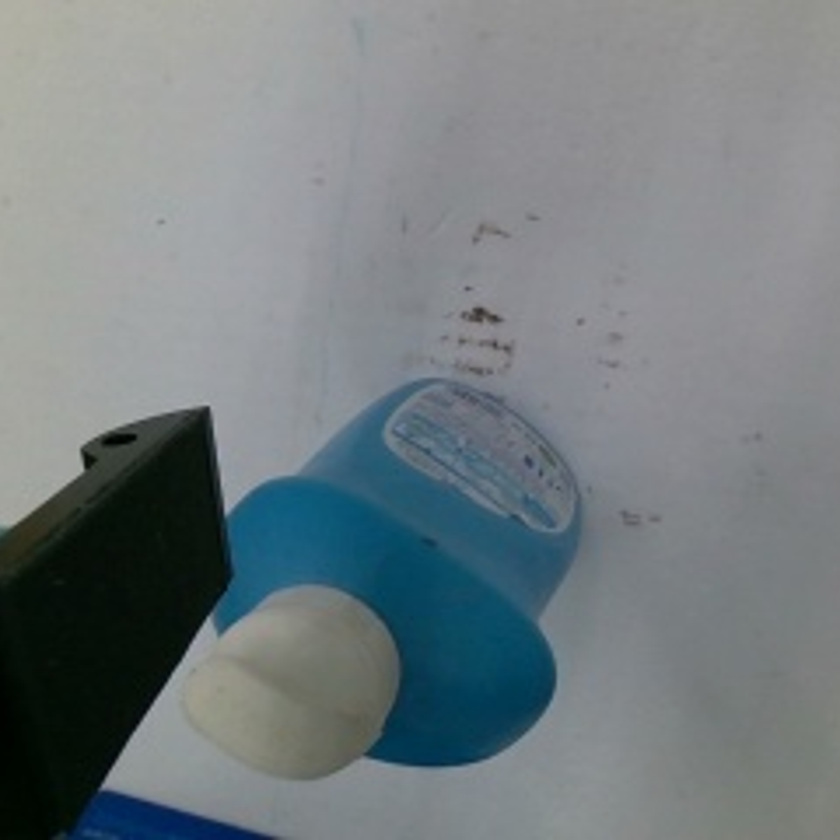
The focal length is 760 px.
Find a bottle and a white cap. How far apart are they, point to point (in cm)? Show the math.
Bottle: pixel (404, 547), depth ≈ 15.6 cm
White cap: pixel (292, 691), depth ≈ 12.4 cm
Difference in the image plane ≈ 2.3 cm
Depth difference = 15.6 - 12.4 = 3.2 cm
Total distance = sqrt(difference in the image plane^2 + depth difference^2) = sqrt(2.3^2 + 3.2^2) = 3.9 cm
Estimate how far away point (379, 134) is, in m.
0.301
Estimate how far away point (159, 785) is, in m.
0.367
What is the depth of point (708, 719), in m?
0.326
